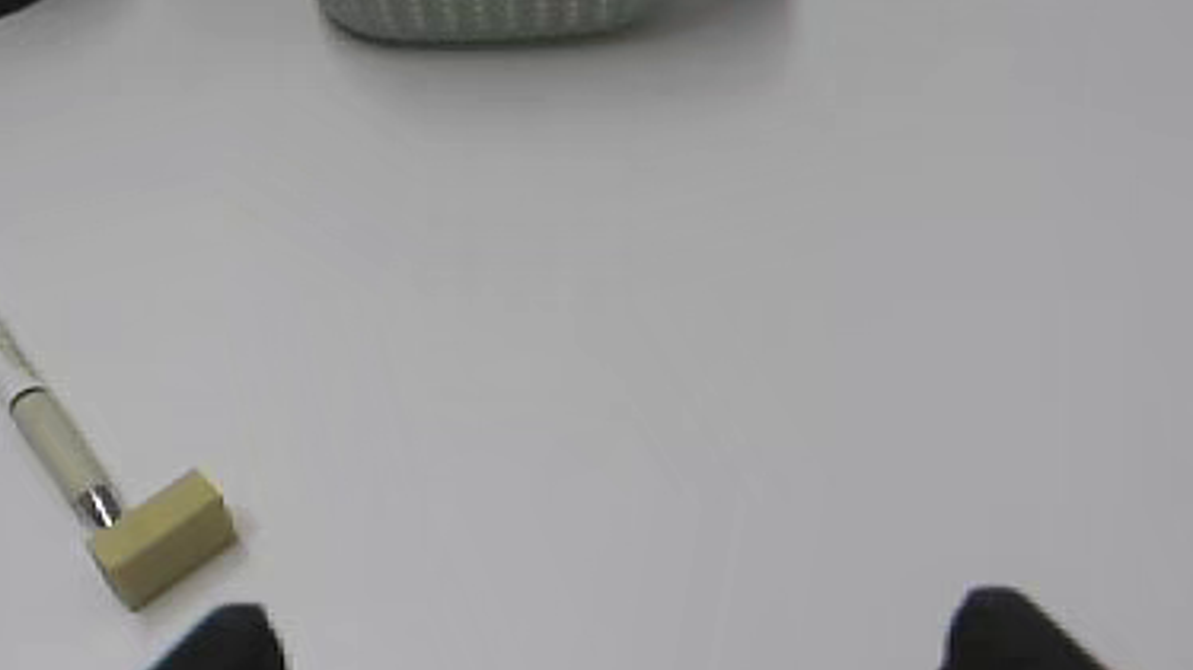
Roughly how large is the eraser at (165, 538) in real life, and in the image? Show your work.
Physical size: about 3.2 cm
Opposite edges: (105, 580), (220, 500)
Apparent size = sqrt((220 - 105)^2 + (580 - 500)^2) = 140 px
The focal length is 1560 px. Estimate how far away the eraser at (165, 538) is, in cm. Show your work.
Distance from the camera = focal length * physical size / apparent size = 1560 * 3.2 / 140 = 35.7 cm
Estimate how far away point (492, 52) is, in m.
0.502
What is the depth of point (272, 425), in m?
0.412
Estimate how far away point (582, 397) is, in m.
0.419
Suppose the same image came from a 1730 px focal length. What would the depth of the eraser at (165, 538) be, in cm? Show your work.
Distance from the camera = focal length * physical size / apparent size = 1730 * 3.2 / 140 = 39.5 cm
